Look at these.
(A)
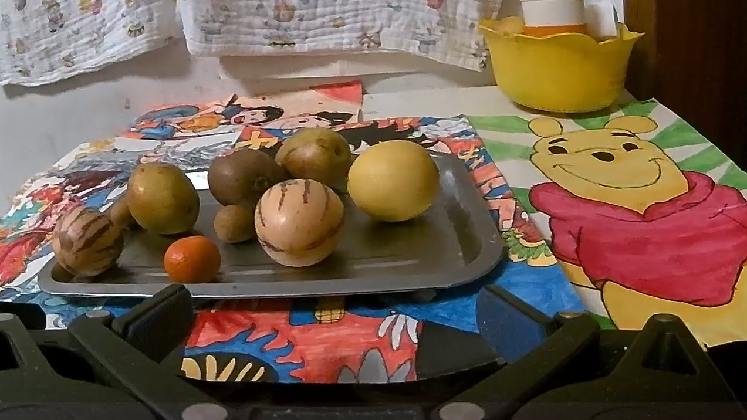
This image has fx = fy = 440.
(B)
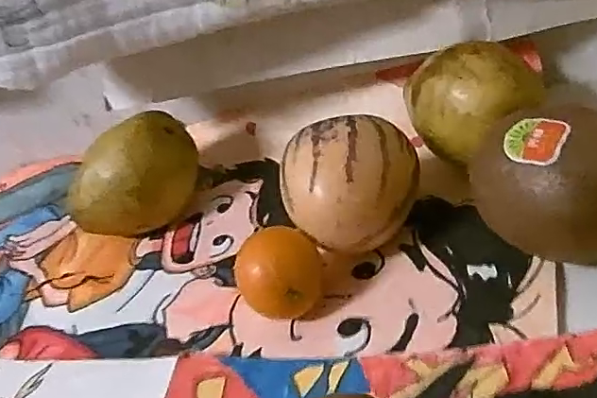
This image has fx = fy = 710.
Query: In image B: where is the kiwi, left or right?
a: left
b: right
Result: b
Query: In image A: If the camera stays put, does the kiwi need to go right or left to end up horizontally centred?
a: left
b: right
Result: b
